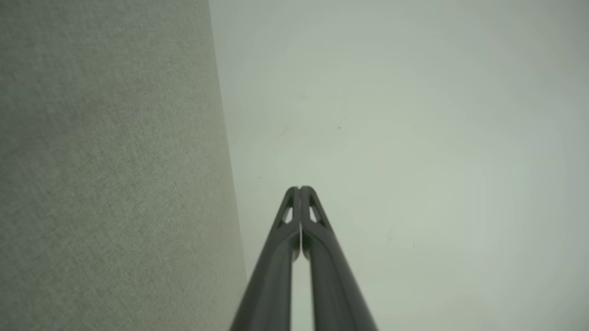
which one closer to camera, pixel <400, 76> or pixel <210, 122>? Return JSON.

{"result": "pixel <210, 122>"}

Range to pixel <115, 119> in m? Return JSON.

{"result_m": 0.136}

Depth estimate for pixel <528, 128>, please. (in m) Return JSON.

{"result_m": 0.530}

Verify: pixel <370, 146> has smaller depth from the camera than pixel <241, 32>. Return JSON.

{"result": false}

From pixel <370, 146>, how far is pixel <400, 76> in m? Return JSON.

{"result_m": 0.182}

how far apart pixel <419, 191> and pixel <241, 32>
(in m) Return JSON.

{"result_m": 0.610}

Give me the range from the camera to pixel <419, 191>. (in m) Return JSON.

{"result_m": 0.623}

